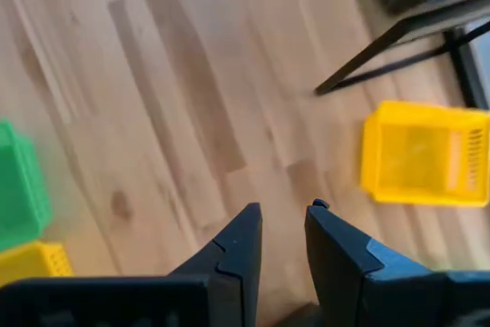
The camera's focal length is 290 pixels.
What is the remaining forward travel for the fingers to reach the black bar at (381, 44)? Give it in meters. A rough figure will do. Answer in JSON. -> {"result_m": 0.15}
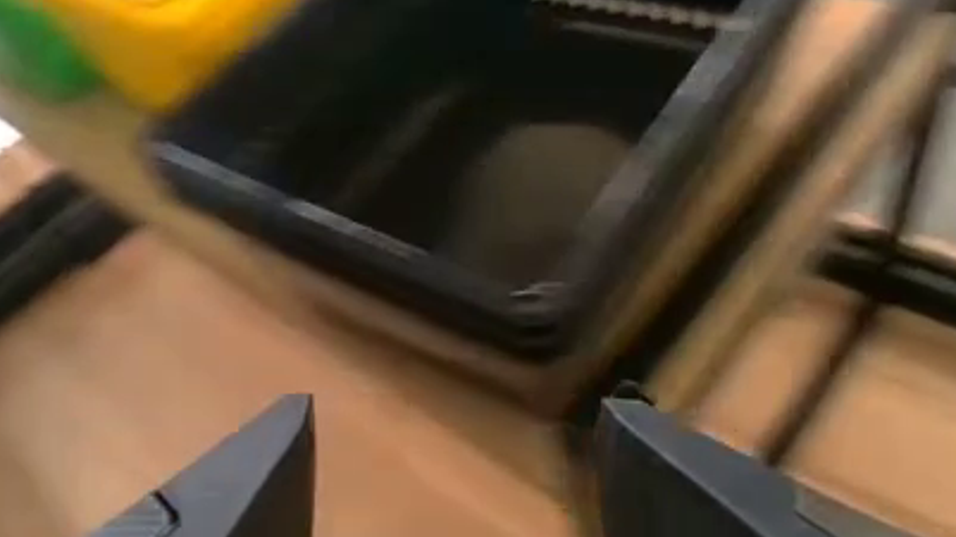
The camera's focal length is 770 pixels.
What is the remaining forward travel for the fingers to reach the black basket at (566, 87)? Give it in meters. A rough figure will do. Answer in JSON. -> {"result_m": 0.16}
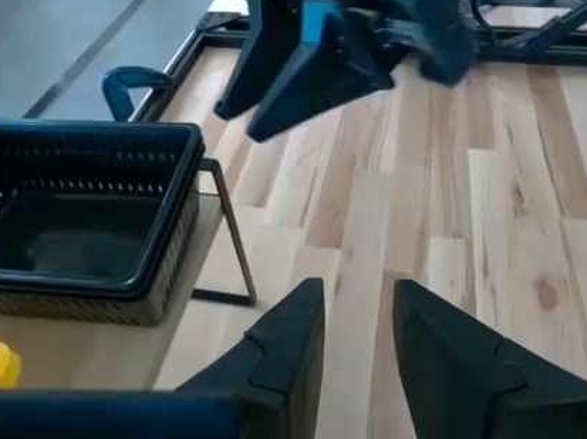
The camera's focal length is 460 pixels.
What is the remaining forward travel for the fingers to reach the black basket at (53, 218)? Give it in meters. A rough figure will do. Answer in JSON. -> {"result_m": 0.19}
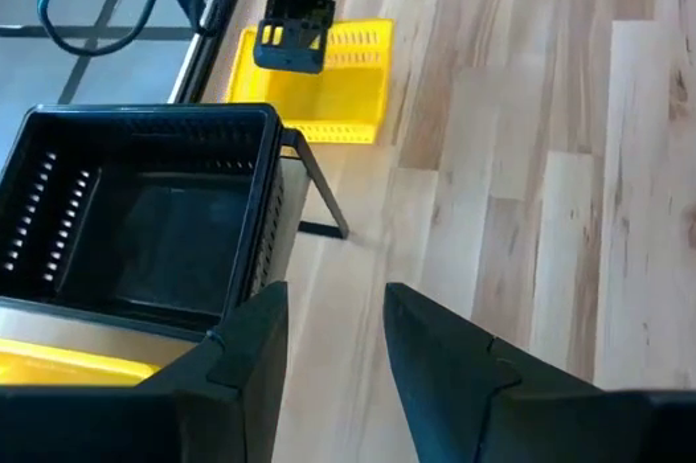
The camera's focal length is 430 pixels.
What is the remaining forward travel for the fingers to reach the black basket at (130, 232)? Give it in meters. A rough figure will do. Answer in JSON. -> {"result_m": 0.16}
